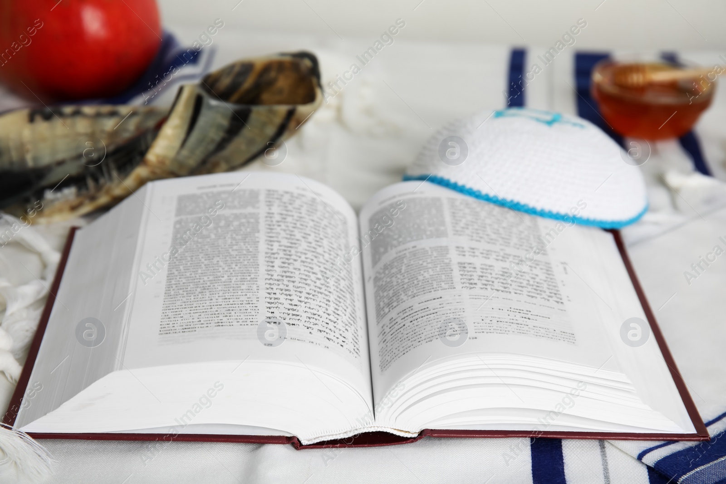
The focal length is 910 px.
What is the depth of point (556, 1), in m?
0.926
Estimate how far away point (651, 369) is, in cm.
53.3
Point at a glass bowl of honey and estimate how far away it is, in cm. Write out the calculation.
Position in the image: (649, 99)
Edges: (591, 90), (706, 106)
Size in pixels = √((706 - 591)² + (106 - 90)²) = 116 px
Real size ≈ 9.2 cm
Depth = focal length · real size / size in pixels = 910 · 9.2 / 116 = 72.2 cm
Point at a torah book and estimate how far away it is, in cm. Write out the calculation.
Position in the image: (346, 324)
Edges: (46, 314), (661, 339)
Size in pixels = √((661 - 46)² + (339 - 314)²) = 616 px
Real size ≈ 35.5 cm
Depth = focal length · real size / size in pixels = 910 · 35.5 / 616 = 52.4 cm
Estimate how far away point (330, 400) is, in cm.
49.8
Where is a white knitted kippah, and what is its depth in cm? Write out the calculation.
Position in the image: (537, 167)
Edges: (425, 143), (643, 188)
Size in pixels = √((643 - 425)² + (188 - 143)²) = 223 px
Real size ≈ 15.3 cm
Depth = focal length · real size / size in pixels = 910 · 15.3 / 223 = 62.4 cm
